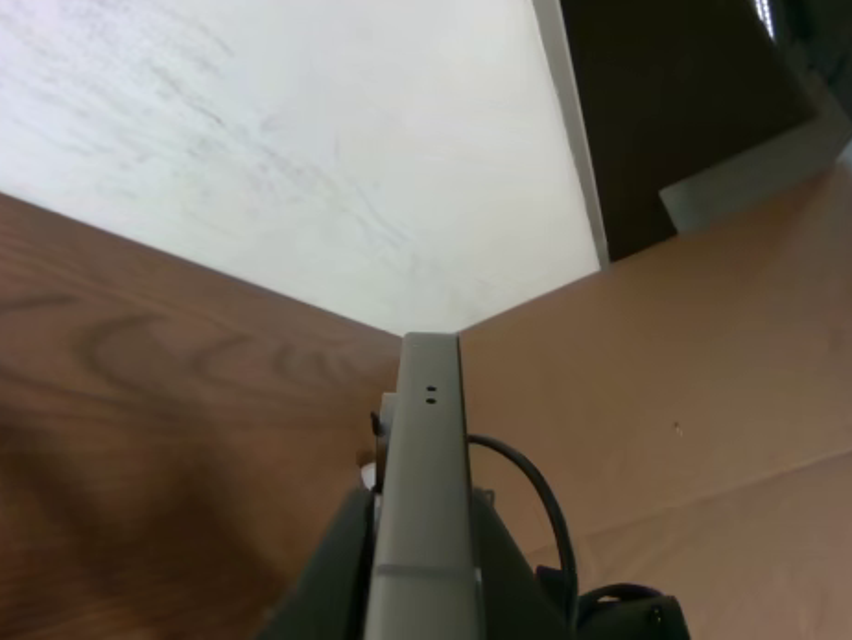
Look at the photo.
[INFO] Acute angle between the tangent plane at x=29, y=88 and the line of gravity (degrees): 1
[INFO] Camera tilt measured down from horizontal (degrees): 14
